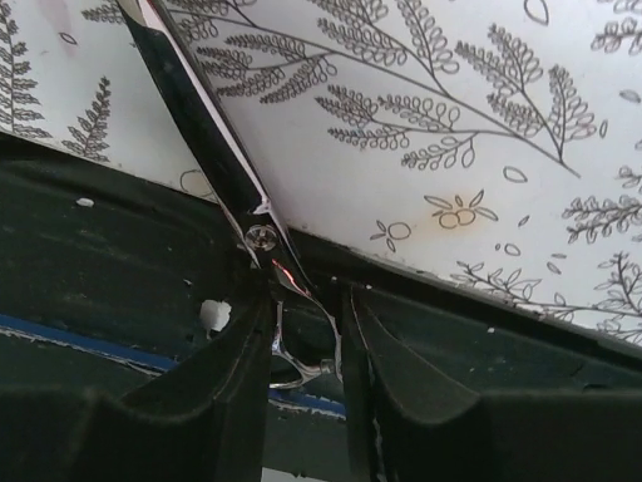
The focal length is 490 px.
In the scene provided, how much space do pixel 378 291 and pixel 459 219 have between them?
34 millimetres

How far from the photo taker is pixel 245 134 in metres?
0.112

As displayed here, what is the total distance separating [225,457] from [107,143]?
7.9 cm

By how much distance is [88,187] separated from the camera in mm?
125

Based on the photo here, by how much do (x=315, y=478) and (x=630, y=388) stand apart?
13.3 cm

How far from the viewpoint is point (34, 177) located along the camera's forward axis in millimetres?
124

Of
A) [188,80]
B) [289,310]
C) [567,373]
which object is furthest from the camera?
[567,373]

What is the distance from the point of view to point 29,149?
4.67 inches

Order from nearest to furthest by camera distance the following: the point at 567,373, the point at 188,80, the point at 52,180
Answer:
the point at 188,80 < the point at 52,180 < the point at 567,373

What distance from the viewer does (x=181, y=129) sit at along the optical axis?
10.5 cm

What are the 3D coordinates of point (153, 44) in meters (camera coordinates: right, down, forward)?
(-0.032, -0.037, 0.093)

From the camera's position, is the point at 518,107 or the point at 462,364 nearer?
the point at 518,107

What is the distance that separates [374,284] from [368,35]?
0.232ft

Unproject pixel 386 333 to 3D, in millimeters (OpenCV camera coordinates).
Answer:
(15, 21, 110)

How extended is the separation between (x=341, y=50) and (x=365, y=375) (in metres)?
0.064

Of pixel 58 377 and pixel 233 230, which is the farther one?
pixel 58 377

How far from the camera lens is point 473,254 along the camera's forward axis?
0.433 feet

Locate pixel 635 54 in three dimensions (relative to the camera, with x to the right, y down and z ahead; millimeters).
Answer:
(62, -37, 97)

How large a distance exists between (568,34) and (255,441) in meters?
0.103

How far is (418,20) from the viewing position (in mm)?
95

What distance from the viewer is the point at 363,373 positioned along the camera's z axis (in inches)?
3.68

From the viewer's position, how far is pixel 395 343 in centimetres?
10.3
